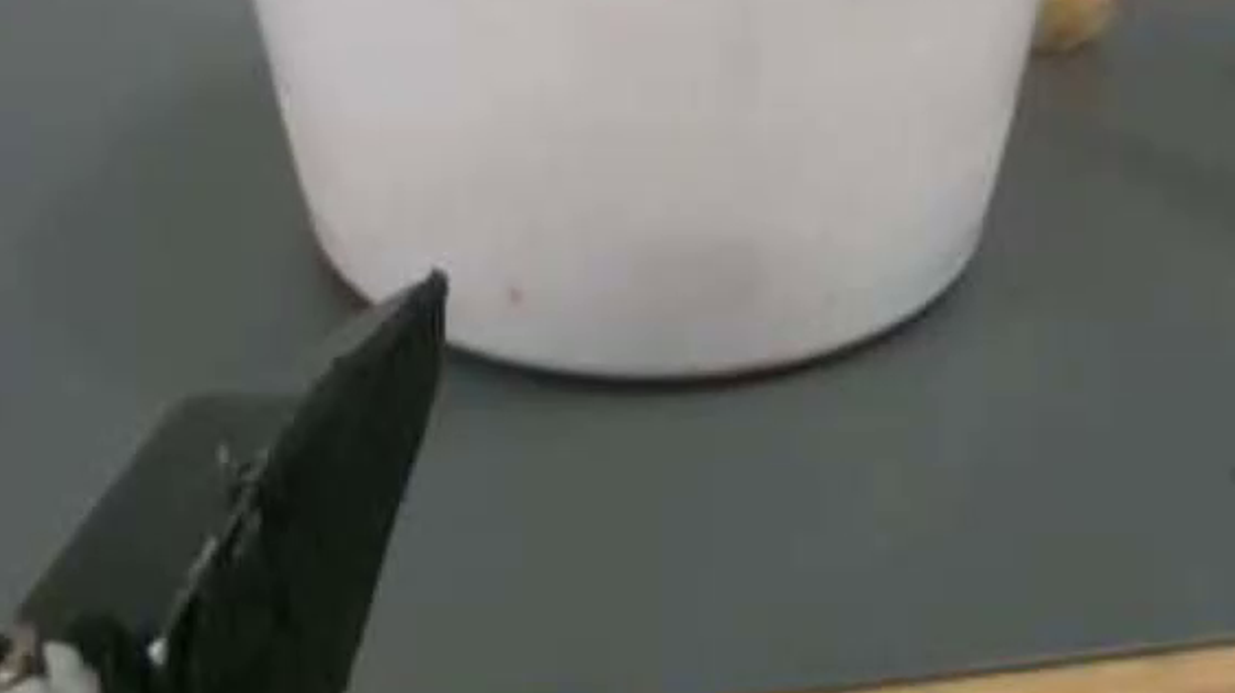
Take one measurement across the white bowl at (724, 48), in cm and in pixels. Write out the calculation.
Real size ≈ 17.3 cm
Edges: (263, 24), (1021, 64)
Apparent size = √((1021 − 263)² + (64 − 24)²) = 759 px
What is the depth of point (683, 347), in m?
0.243
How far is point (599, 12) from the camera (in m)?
0.202
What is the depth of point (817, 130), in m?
0.228
